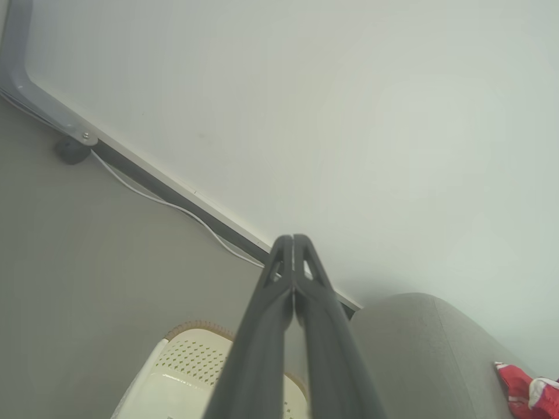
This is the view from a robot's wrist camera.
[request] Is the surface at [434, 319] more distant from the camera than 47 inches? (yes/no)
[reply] No.
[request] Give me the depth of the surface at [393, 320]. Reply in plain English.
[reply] The surface at [393, 320] appears at a camera distance of 24.5 inches.
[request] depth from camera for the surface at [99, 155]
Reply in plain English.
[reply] The surface at [99, 155] is at a depth of 25.9 inches.
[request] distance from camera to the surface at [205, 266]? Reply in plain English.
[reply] The camera is separated from the surface at [205, 266] by 26.8 inches.
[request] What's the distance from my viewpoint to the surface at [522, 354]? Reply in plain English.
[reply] Along the camera's viewing axis, the surface at [522, 354] is 36.9 inches out.
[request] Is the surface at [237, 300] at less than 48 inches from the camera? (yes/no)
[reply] Yes.
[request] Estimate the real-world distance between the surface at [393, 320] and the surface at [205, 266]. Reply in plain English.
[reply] The surface at [393, 320] and the surface at [205, 266] sit about 17.5 inches from each other.
